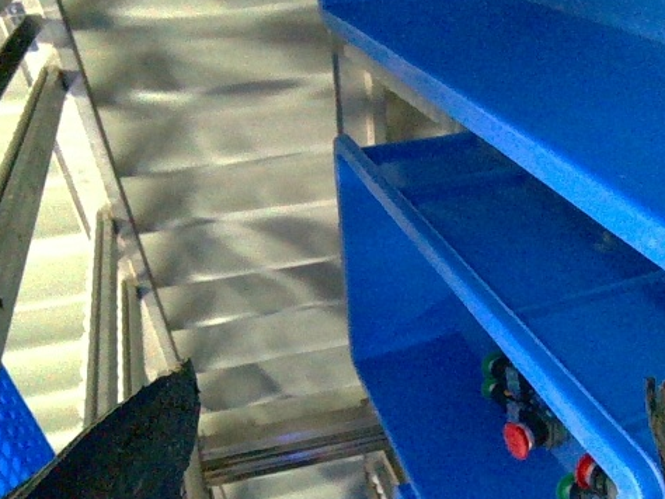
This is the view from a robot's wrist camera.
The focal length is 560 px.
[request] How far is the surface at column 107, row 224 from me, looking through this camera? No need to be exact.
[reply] about 115cm
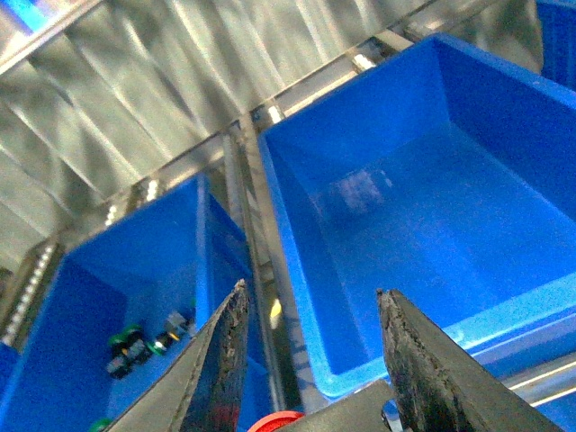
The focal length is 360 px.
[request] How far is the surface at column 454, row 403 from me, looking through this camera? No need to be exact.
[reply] about 6cm
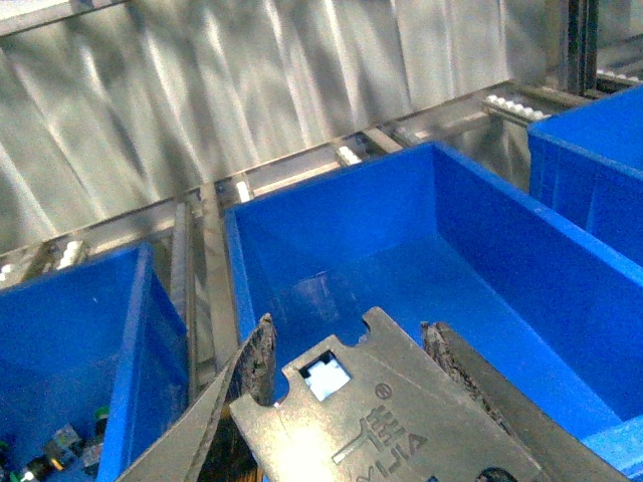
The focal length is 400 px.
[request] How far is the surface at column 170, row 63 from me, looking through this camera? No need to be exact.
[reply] about 102cm
